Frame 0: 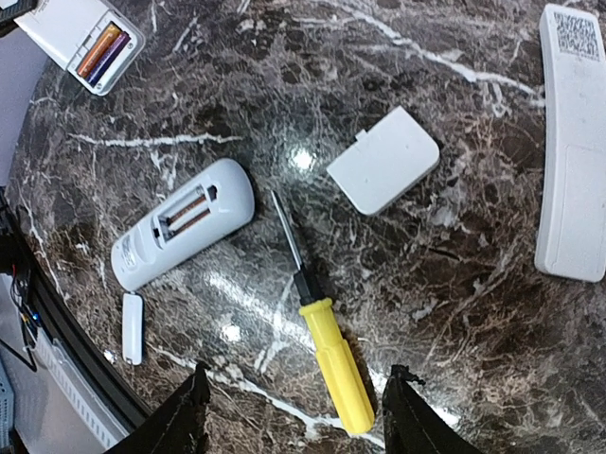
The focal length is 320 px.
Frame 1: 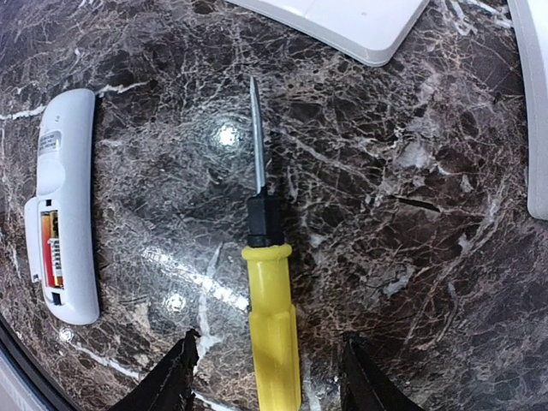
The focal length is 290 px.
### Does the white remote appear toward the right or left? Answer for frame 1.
left

